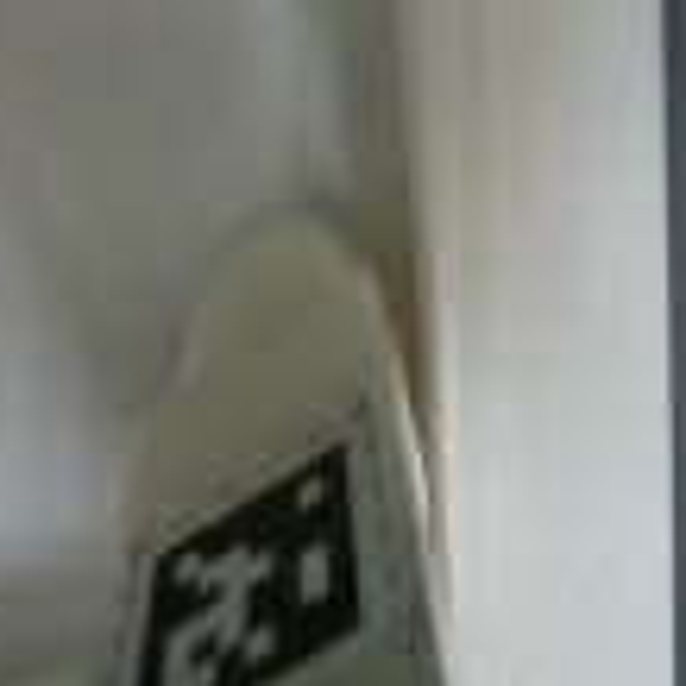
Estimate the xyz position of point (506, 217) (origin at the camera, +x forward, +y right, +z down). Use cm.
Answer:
(11.8, 1.9, -0.8)

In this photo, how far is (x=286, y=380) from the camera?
0.11 m

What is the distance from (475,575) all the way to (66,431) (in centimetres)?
6.1

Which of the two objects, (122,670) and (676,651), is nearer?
(122,670)

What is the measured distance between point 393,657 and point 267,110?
2.95 inches

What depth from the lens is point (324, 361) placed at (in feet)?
0.35

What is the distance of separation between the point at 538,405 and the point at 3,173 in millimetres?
75

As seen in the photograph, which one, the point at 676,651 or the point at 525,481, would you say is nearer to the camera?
the point at 525,481

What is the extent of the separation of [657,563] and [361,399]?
4.9cm

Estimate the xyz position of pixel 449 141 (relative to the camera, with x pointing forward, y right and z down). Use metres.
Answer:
(0.117, 0.012, -0.013)

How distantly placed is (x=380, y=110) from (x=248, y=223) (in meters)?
0.02

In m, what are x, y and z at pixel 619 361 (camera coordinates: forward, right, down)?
(0.123, 0.033, 0.001)

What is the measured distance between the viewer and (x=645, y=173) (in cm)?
11.8

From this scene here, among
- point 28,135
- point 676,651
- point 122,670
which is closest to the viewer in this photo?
point 122,670

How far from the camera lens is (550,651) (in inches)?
5.12

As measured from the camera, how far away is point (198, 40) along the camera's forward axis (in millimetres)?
137

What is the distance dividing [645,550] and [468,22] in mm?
44

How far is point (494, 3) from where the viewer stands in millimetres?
113

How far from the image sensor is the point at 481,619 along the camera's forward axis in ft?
0.42

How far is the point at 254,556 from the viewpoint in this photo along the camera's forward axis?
0.09 metres

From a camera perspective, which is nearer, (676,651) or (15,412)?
(15,412)

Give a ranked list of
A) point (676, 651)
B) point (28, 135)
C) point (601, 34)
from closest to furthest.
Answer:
point (601, 34)
point (28, 135)
point (676, 651)

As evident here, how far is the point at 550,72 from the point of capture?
0.12 metres
